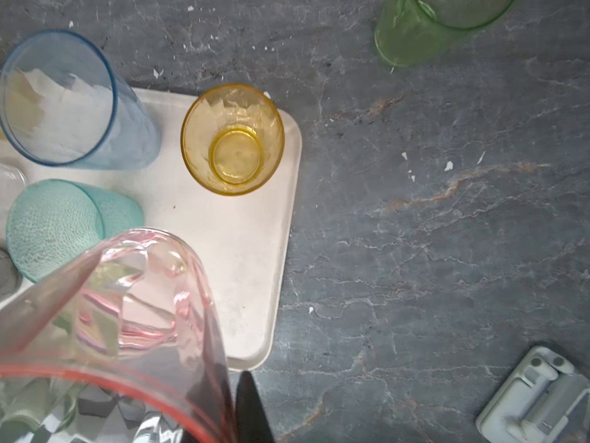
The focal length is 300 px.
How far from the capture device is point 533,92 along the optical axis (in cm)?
36.9

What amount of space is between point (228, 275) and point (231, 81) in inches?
7.93

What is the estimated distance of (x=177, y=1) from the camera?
0.30 meters

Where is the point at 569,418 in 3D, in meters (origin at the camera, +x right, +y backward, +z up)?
(0.279, -0.391, -0.193)

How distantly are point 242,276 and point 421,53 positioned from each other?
0.27 m

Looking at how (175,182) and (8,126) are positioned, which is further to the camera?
(175,182)

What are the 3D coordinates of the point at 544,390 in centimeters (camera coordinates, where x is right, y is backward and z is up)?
(24.6, -37.3, -16.1)

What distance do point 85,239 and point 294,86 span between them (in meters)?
0.25

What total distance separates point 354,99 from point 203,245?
0.22 m

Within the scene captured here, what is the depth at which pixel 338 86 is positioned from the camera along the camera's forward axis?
0.34 metres

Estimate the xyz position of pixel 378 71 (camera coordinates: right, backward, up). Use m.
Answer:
(0.084, -0.342, 0.151)

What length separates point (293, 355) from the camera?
0.35m

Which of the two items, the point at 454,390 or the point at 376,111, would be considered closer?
the point at 376,111

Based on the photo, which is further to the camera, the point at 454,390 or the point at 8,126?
the point at 454,390

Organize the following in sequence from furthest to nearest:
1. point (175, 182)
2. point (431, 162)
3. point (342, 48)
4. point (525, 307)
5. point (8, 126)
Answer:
point (525, 307) > point (431, 162) > point (342, 48) > point (175, 182) > point (8, 126)

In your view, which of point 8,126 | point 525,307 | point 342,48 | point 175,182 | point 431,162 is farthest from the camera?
point 525,307

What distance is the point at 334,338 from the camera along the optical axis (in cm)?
35.2

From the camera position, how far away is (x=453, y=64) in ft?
1.16

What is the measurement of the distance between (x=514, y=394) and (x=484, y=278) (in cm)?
11.3

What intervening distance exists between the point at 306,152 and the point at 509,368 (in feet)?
1.02

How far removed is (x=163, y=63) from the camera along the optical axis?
0.990 feet

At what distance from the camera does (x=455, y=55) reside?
354 mm

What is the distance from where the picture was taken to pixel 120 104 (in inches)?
6.84
